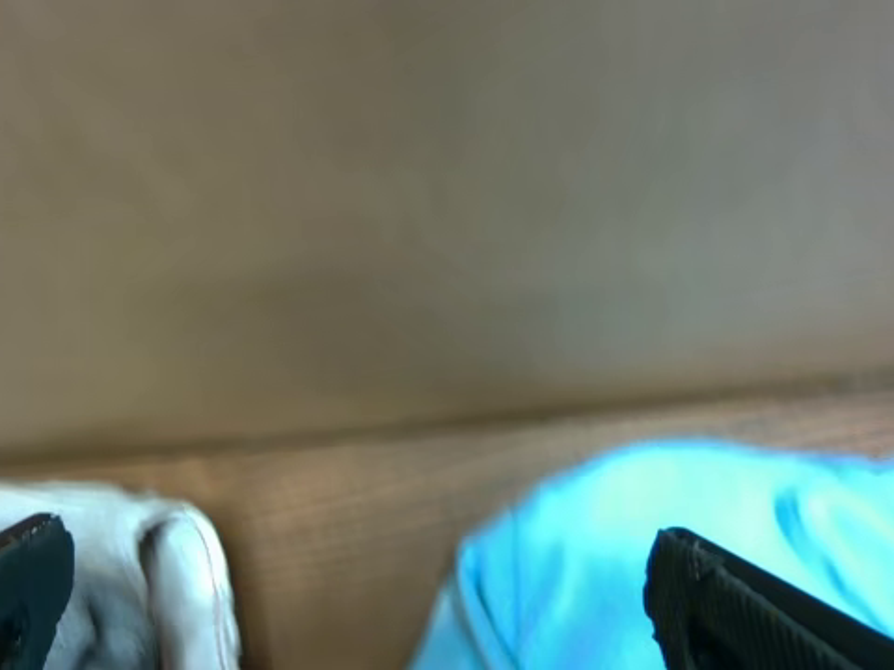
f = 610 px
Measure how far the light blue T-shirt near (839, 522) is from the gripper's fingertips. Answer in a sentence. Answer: Distance from the claw tips to the light blue T-shirt near (839, 522) is estimated at 0.21 m.
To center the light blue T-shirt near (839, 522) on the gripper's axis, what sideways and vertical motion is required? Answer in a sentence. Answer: The alignment correction needed for the light blue T-shirt near (839, 522) in the tool frame is 0.17 m to the right and 0.08 m down.
